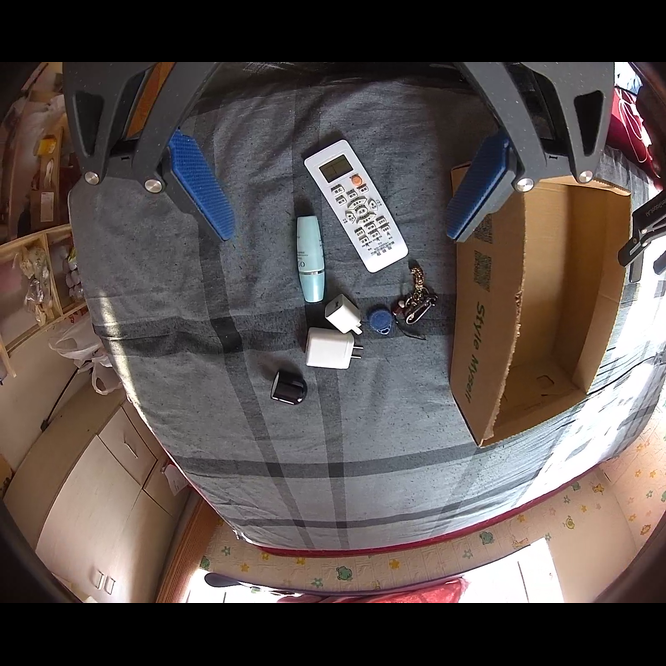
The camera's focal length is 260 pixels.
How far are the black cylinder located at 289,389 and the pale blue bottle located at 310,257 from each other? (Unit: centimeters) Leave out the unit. 15.9
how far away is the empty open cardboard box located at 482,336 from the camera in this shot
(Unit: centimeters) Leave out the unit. 22.8
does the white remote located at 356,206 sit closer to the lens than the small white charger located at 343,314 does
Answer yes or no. yes
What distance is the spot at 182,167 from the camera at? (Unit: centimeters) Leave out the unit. 6.4
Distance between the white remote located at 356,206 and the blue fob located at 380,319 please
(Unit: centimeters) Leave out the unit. 12.9
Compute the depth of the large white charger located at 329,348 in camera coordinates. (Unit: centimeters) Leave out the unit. 28.5
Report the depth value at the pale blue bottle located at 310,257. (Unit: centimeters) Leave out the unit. 24.4
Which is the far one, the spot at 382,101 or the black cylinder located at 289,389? black cylinder located at 289,389
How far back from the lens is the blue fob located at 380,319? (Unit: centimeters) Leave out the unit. 29.1
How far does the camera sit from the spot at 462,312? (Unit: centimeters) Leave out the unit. 27.1
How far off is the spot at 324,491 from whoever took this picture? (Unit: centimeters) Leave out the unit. 44.6
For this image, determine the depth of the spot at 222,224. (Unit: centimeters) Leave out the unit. 10.1
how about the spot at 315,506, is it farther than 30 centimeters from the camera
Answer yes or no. yes
